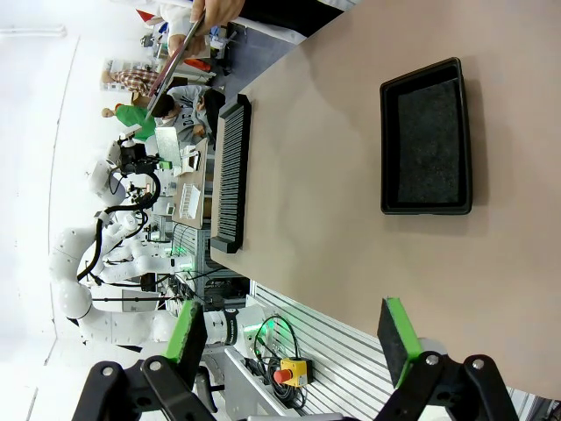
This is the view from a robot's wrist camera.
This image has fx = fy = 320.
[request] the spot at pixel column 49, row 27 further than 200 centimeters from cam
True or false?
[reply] true
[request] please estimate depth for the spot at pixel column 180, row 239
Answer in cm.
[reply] 252.3 centimeters
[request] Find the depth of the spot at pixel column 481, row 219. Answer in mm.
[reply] 312 millimeters
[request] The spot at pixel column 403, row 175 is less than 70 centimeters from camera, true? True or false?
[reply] true
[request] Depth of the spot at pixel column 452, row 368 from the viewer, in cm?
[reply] 9.3 centimeters
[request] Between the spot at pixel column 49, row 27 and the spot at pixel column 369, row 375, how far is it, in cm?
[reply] 638.7 centimeters
